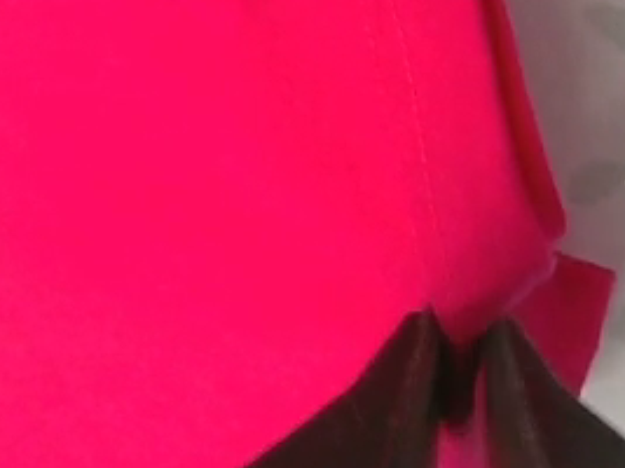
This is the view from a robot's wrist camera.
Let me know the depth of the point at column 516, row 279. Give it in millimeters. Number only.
156

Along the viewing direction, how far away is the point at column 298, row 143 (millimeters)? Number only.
183

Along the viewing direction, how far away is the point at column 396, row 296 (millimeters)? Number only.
184

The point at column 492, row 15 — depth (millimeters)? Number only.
158

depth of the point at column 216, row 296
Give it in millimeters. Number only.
210

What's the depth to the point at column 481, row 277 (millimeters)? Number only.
157

